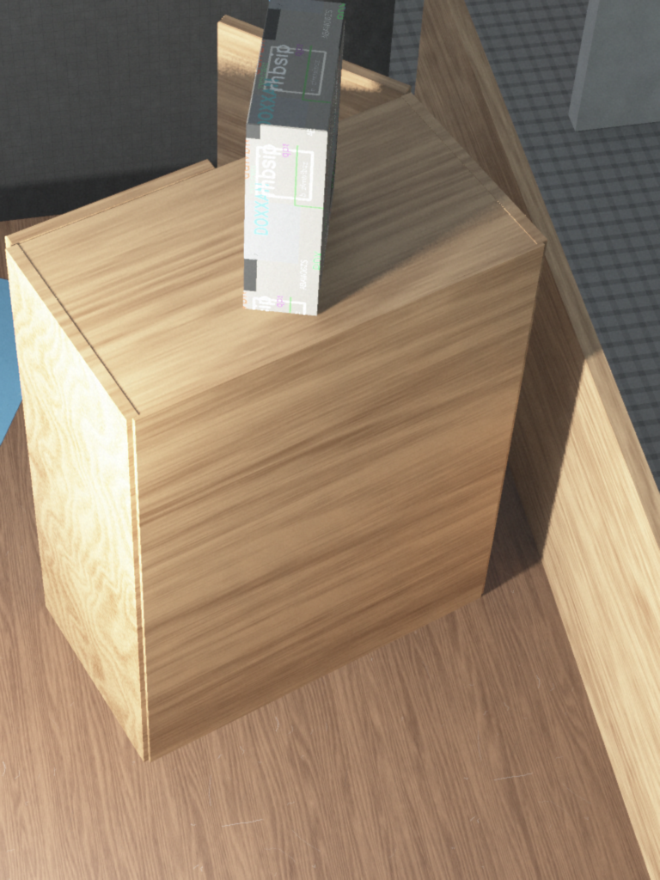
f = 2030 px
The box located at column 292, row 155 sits 156 centimeters from the camera.
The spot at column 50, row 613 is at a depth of 214 centimeters.
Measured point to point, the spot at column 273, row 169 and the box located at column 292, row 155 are 2 centimeters apart.
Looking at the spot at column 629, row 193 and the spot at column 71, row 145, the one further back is the spot at column 629, row 193.
